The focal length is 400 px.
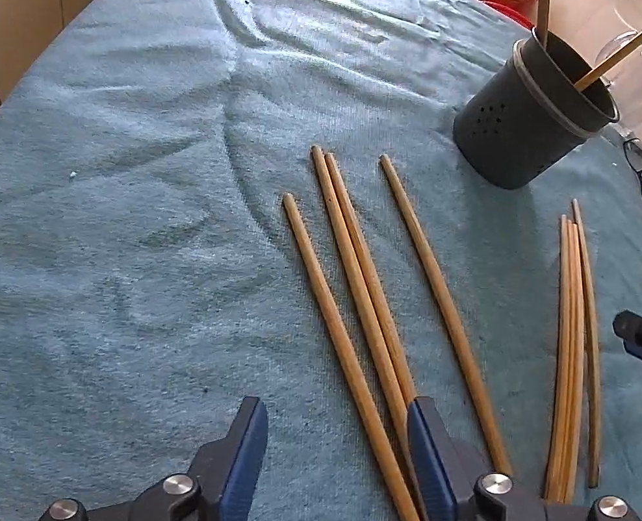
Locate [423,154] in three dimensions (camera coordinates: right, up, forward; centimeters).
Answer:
(6.7, 7.2, 25.3)

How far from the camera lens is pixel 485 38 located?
1.290 feet

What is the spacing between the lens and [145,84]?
0.21 m

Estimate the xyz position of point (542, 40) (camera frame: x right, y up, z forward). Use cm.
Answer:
(13.4, 14.2, 19.4)

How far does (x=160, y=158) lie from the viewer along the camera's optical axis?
19.0 centimetres

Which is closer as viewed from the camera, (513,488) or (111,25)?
(513,488)

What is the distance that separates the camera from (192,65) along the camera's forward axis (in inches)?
8.85

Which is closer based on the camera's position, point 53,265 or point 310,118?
point 53,265

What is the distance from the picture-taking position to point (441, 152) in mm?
261

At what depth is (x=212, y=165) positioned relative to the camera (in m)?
0.20

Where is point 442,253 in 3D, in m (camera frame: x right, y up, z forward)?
(0.070, 0.005, 0.222)

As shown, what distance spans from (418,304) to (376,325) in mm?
33

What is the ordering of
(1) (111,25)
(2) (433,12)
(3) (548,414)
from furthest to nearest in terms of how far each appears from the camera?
(2) (433,12) → (1) (111,25) → (3) (548,414)

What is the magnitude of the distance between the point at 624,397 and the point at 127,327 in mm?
333

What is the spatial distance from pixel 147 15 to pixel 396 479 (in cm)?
33.4

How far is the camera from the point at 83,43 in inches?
8.21

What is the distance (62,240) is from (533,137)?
0.27 metres

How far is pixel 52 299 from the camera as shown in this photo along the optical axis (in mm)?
144

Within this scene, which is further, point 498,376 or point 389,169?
point 389,169

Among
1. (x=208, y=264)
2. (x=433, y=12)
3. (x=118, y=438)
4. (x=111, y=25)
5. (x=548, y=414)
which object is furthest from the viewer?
(x=433, y=12)

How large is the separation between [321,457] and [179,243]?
11.3cm

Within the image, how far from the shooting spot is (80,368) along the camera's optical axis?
0.14m

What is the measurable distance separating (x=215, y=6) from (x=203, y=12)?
1.5cm
